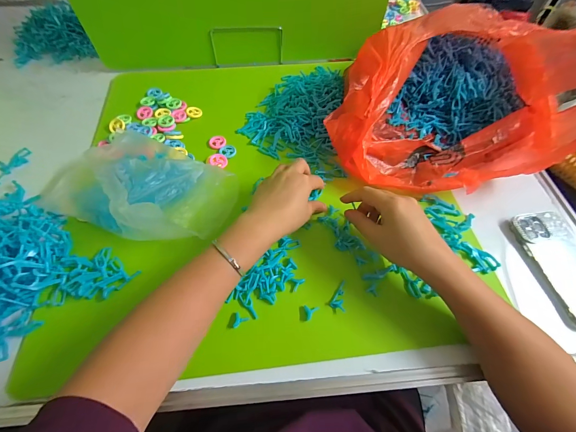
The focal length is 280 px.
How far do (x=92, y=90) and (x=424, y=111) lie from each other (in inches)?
25.73

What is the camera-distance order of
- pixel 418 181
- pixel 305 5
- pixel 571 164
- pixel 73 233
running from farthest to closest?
pixel 305 5, pixel 571 164, pixel 418 181, pixel 73 233

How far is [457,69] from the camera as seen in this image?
1.686 ft

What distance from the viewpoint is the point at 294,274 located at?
1.245 feet

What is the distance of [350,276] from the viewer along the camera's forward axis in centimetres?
38.0

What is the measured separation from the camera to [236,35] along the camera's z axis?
55.8cm

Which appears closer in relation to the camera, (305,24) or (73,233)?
(73,233)

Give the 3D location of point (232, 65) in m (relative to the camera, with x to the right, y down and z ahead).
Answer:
(-0.125, -0.335, 0.623)

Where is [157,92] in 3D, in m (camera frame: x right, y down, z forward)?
(-0.258, -0.243, 0.550)

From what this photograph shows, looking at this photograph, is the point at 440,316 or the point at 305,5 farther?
the point at 305,5

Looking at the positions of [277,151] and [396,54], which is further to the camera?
[277,151]

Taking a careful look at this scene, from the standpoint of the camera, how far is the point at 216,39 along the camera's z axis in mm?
554

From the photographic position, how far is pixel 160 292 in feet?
0.88

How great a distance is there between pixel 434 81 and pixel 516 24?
12.8cm

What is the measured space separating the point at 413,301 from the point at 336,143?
0.25 m

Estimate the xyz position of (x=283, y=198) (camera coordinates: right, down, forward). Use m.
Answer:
(-0.006, -0.021, 0.348)

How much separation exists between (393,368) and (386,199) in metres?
0.20

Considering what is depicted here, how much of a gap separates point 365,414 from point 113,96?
0.68 meters

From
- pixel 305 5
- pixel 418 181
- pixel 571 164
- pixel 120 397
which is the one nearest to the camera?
pixel 120 397

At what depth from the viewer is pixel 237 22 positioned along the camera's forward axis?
67.8 centimetres

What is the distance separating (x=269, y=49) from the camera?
1.927ft

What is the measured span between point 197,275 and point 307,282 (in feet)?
0.51

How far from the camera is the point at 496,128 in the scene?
1.497 ft
